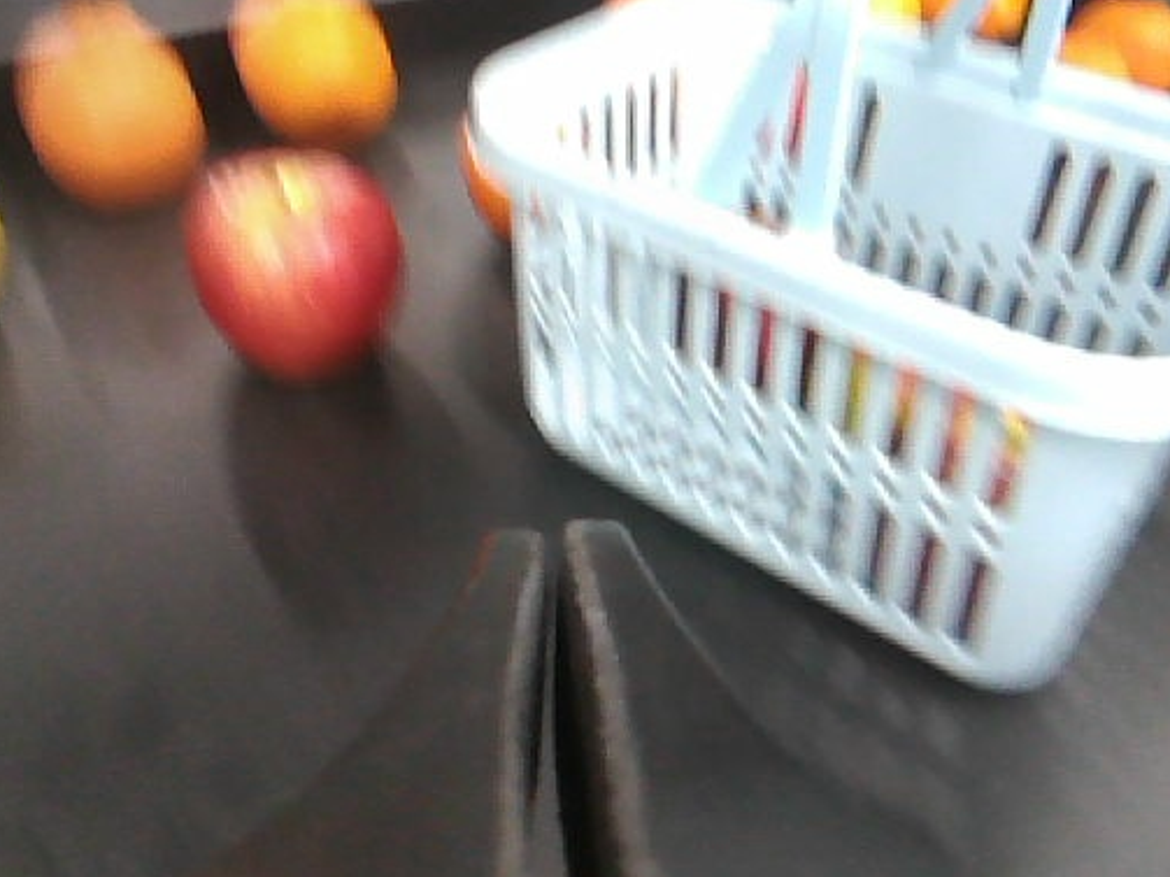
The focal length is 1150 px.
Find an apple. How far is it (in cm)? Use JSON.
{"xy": [289, 231], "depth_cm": 49.6}
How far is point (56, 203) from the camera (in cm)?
67.1
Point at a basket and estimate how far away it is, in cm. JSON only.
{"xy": [889, 301], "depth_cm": 31.7}
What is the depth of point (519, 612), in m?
0.10
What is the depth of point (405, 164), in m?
0.73
